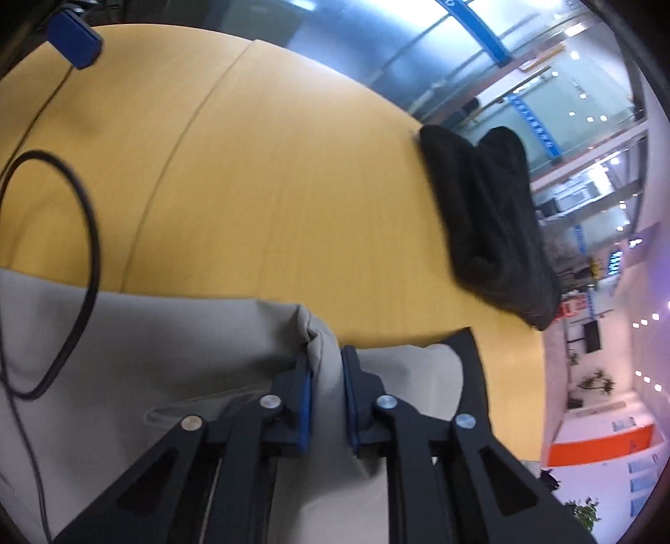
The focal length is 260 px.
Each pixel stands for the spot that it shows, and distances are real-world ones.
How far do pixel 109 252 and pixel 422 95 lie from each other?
143.6 cm

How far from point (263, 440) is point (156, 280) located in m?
0.092

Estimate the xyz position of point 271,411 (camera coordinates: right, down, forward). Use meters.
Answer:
(-0.016, 0.039, 0.071)

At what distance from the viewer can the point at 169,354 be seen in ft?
0.309

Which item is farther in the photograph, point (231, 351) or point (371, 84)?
point (371, 84)

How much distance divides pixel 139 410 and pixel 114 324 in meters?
0.039

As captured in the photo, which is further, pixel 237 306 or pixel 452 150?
pixel 452 150

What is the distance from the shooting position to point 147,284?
104 mm

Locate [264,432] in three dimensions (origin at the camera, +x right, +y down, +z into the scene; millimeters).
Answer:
(-18, 44, 66)

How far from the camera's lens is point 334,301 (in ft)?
0.514

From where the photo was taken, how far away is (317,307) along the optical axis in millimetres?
150

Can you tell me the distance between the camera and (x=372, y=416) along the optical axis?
0.245 ft

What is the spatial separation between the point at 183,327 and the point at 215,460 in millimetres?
60

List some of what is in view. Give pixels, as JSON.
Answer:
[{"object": "yellow wooden counter", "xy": [272, 188]}]

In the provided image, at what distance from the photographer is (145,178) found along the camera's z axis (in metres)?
0.113

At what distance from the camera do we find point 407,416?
0.224 ft

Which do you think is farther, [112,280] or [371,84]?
[371,84]

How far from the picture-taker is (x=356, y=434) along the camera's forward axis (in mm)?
69
